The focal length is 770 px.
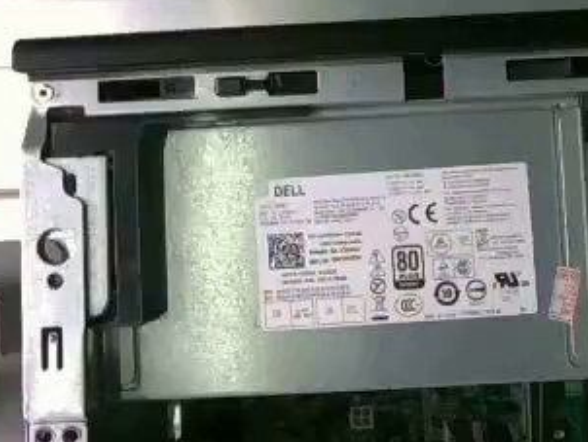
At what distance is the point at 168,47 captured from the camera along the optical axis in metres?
0.21

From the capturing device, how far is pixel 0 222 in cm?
40.4

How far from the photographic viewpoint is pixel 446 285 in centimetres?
21.4

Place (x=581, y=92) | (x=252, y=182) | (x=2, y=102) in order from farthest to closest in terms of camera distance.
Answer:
1. (x=2, y=102)
2. (x=252, y=182)
3. (x=581, y=92)

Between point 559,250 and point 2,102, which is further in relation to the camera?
point 2,102

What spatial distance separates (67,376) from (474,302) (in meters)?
0.11

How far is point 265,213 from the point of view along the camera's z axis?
0.22 m

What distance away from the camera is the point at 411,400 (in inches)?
14.02

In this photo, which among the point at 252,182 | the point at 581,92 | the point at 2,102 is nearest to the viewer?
the point at 581,92

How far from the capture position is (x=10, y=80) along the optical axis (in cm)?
40.1

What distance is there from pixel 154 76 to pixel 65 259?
5.4cm

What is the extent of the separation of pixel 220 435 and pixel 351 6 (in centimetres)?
20.7

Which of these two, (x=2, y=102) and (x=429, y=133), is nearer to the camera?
(x=429, y=133)

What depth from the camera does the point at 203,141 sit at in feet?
0.73

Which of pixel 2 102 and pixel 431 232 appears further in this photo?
pixel 2 102

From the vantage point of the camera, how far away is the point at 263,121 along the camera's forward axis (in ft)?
0.72

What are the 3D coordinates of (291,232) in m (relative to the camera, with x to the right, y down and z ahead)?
(0.000, 0.003, 0.220)

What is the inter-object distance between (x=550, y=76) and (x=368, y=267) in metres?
0.07

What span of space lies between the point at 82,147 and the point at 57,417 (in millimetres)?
71

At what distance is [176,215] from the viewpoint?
225 millimetres

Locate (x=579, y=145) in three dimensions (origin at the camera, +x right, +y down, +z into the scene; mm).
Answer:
(80, -21, 207)

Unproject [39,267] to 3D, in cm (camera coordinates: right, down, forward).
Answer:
(-6.6, 1.2, 21.7)

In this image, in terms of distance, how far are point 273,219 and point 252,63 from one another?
0.04 m
